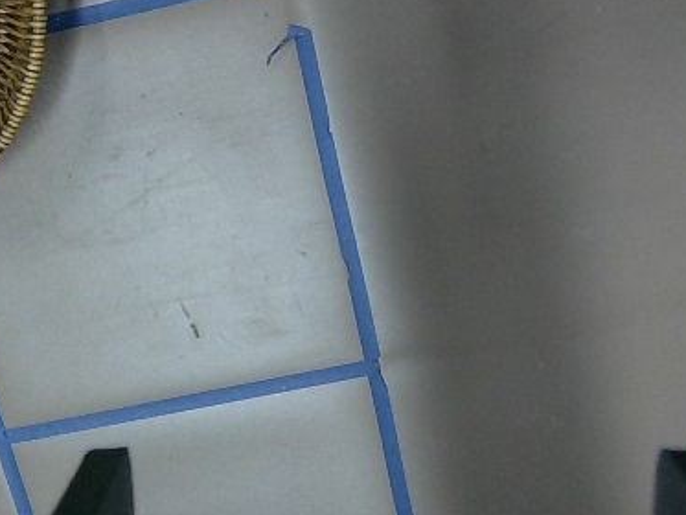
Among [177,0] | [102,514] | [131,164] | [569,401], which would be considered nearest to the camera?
[102,514]

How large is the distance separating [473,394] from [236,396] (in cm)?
14.3

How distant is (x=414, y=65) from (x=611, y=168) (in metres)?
0.125

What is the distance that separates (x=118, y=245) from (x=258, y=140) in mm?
104

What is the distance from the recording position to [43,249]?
1.639 feet

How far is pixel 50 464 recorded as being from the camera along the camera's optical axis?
543mm

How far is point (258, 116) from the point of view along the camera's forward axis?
0.475 metres

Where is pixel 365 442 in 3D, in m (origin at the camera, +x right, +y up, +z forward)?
(0.013, -0.113, 0.537)

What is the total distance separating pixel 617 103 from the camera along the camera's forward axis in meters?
0.472

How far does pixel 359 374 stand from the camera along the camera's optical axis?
0.524m

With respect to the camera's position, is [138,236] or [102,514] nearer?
[102,514]

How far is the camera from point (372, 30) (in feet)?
1.509

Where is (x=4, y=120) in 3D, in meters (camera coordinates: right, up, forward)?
(-0.178, 0.072, 0.442)

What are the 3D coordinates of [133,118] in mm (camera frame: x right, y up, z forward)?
(-118, 78, 475)

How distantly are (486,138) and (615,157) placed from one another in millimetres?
73

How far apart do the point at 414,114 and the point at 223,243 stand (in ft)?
0.435

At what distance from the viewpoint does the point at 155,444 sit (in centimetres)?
53.8

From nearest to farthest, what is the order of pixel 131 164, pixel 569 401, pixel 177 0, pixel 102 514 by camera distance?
1. pixel 102 514
2. pixel 177 0
3. pixel 131 164
4. pixel 569 401

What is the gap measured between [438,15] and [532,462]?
277mm

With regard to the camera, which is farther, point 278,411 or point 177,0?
point 278,411

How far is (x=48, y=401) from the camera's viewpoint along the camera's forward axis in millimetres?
530

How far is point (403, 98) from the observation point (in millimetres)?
472

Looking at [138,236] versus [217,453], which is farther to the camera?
[217,453]
